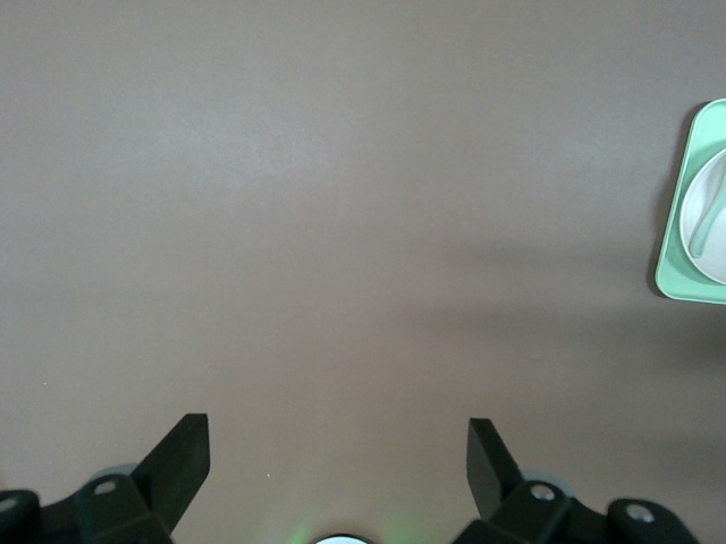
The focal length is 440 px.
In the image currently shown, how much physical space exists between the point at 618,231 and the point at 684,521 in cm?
47.4

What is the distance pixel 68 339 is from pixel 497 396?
2.124 feet

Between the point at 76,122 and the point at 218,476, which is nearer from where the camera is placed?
the point at 76,122

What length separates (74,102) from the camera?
59.0cm

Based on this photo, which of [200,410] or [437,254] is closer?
[437,254]

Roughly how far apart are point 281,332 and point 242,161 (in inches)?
9.75

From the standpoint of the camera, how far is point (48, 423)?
68.2 cm

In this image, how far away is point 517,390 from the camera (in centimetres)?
64.9

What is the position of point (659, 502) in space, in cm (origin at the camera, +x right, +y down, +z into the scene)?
(45.4, 35.0, 67.5)

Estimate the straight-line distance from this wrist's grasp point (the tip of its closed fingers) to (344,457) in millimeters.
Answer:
558

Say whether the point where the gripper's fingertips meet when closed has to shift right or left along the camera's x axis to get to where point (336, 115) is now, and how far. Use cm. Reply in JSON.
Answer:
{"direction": "left", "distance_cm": 3.0}

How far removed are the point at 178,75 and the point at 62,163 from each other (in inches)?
8.14

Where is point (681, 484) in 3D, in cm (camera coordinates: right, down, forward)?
(48.3, 31.9, 66.9)

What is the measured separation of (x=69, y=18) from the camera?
57.1cm

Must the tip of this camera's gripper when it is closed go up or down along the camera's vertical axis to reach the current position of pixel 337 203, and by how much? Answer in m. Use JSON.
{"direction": "up", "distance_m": 0.163}

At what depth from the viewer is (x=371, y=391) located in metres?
0.66

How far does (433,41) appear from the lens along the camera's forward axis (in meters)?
0.56

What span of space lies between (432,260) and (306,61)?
1.027 ft

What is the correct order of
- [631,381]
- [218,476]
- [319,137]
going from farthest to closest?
[218,476]
[631,381]
[319,137]

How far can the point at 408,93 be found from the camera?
576mm

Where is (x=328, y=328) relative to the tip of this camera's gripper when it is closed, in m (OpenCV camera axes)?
(-0.045, 0.012, 0.475)

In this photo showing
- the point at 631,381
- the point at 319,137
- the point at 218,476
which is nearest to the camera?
the point at 319,137

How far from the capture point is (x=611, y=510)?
0.10 m

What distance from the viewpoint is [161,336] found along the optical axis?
25.57 inches

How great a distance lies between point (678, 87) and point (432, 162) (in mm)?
331

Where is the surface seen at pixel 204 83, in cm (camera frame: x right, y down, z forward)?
(-21.5, -25.8, 58.1)

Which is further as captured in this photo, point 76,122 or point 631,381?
point 631,381
